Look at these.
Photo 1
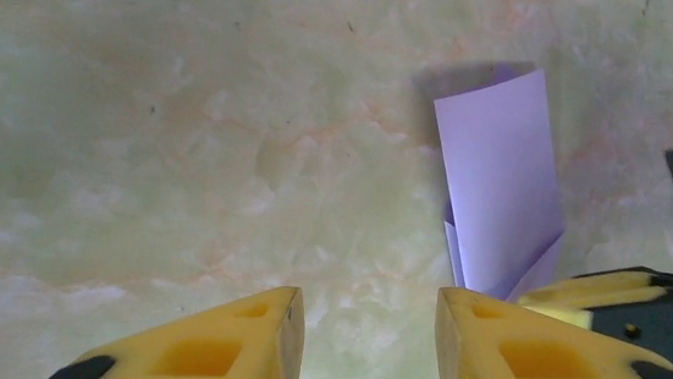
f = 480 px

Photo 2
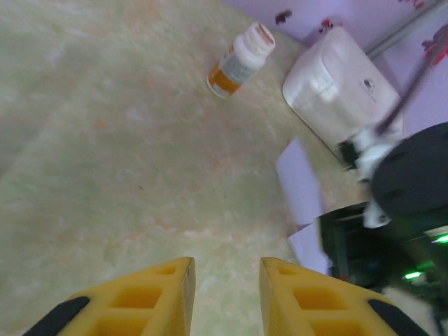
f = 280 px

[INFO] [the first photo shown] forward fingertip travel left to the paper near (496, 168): 140mm
